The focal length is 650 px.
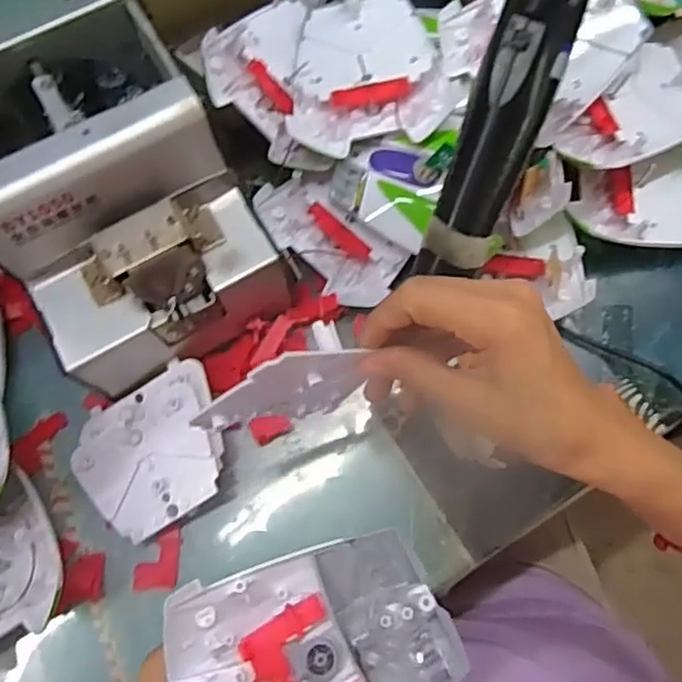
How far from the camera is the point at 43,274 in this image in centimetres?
34.4

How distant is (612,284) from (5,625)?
15.65 inches

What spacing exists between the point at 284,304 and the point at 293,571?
0.539 feet

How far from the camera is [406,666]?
0.28 m

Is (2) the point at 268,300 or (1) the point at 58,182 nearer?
(1) the point at 58,182

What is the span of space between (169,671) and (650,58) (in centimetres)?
43.2

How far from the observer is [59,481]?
15.61 inches

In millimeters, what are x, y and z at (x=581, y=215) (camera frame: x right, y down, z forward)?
(155, -82, 406)

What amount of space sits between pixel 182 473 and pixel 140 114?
0.19m

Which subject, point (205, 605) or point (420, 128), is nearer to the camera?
point (205, 605)

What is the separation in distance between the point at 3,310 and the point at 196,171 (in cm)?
16.7

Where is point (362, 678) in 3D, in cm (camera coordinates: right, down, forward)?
(1.0, 13.9, 28.3)

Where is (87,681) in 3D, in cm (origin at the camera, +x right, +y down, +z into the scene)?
(-13.6, 18.1, 37.1)

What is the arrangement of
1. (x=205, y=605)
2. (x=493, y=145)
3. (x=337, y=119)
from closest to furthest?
1. (x=205, y=605)
2. (x=493, y=145)
3. (x=337, y=119)

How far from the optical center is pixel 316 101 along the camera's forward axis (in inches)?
15.35

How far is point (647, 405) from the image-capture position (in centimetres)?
39.2

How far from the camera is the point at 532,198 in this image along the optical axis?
0.39 meters

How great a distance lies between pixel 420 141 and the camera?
37.6 cm

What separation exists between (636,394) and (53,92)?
1.207 ft

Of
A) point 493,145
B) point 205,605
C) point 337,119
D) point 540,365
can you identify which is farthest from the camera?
point 337,119

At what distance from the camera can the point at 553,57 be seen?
0.29 metres

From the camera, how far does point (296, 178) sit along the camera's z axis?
40.2 cm

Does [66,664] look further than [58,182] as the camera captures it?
Yes
